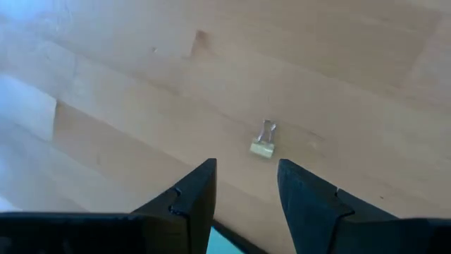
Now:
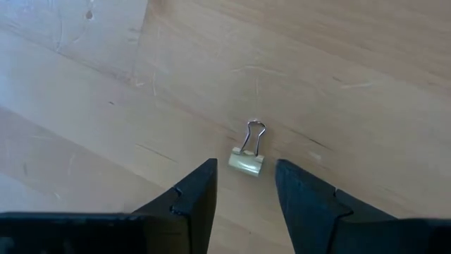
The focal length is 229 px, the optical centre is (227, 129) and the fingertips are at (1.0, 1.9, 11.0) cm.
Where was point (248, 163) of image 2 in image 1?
[263, 149]
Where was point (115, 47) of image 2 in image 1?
[170, 69]
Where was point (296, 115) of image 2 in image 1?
[300, 116]
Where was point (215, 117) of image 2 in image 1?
[240, 117]
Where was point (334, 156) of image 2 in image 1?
[330, 146]
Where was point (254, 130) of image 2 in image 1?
[268, 126]
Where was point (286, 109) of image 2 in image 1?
[290, 112]
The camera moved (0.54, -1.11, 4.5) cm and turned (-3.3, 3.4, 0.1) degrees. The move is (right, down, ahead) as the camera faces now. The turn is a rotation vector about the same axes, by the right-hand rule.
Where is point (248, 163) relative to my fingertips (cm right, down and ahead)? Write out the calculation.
Same point in image 1: (263, 149)
Lens distortion: small
With the camera's turn undone = (263, 149) rotated by (3.3, -3.4, -0.1) degrees = (249, 136)
Parallax in y = 136 - 163 = -27 px
Pixels from centre = 136 - 129 = 7 px
Depth = (focal length * move down - pixels from centre * move ahead) / parallax = (229 * (-1.11) - 7 * 4.5) / (-27) = (-254.19 - 31.5) / (-27) = -285.69 / (-27) = 10.6 cm
Right of the camera = (x - centre x) * depth / focal length = (248 - 227) * 10.6 / 229 = 1.0 cm
Down from the camera = (y - centre y) * depth / focal length = (163 - 129) * 10.6 / 229 = 1.6 cm
From the fingertips = (right, down, depth) - fingertips = (1.0, 1.6, 10.6) - (1.0, 1.9, 11.0) = (0.0, -0.3, -0.4) cm
If I closed now, would that point be between the fingertips? yes
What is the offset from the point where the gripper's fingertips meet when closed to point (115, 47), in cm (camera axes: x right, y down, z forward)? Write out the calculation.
Same point in image 1: (170, 69)
Lens distortion: small
With the camera's turn undone = (170, 69) rotated by (3.3, -3.4, -0.1) degrees = (154, 54)
Parallax in x = 154 - 115 = 39 px
Pixels from centre = 154 - 227 = -73 px
Depth = (focal length * move right - pixels from centre * move ahead) / parallax = (229 * 0.54 - (-73) * 4.5) / 39 = (123.66 - (-328.5)) / 39 = 452.16 / 39 = 11.6 cm
Right of the camera = (x - centre x) * depth / focal length = (115 - 227) * 11.6 / 229 = -5.7 cm
Down from the camera = (y - centre y) * depth / focal length = (47 - 129) * 11.6 / 229 = -4.2 cm
From the fingertips = (right, down, depth) - fingertips = (-5.7, -4.2, 11.6) - (1.0, 1.9, 11.0) = (-6.7, -6.1, 0.6) cm
If I closed now, would that point be between the fingertips? no
